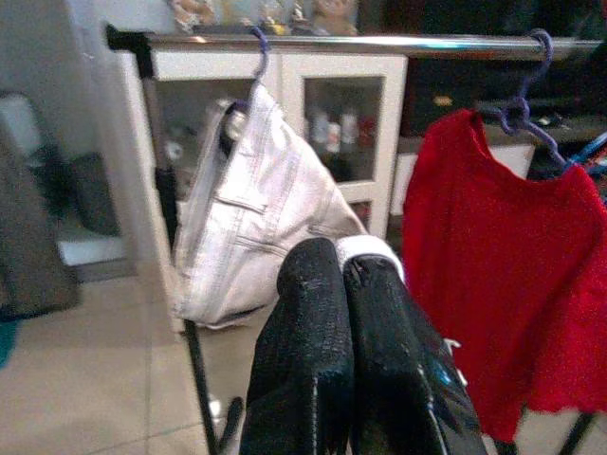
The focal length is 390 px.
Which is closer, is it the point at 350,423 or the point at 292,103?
the point at 350,423

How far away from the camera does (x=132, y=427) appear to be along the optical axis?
927mm

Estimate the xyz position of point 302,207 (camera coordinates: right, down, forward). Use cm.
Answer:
(-0.6, -2.1, 41.1)

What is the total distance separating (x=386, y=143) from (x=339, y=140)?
5.50 inches

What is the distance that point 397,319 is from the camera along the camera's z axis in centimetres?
6.6

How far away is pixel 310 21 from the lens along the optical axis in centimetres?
122.9

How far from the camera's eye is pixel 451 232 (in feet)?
1.795

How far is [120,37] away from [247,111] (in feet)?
0.576

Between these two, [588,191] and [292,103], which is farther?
[292,103]

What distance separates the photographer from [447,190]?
55.1cm

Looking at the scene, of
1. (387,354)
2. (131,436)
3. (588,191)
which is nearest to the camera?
(387,354)

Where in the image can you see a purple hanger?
[263, 44]

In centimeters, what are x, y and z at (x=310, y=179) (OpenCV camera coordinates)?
(0.3, -5.0, 41.2)

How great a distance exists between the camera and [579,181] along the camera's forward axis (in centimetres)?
37.2

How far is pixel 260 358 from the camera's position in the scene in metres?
0.068

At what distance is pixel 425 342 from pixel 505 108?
1.531ft

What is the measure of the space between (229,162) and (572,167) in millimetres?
354

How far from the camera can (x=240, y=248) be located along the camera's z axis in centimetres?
41.5
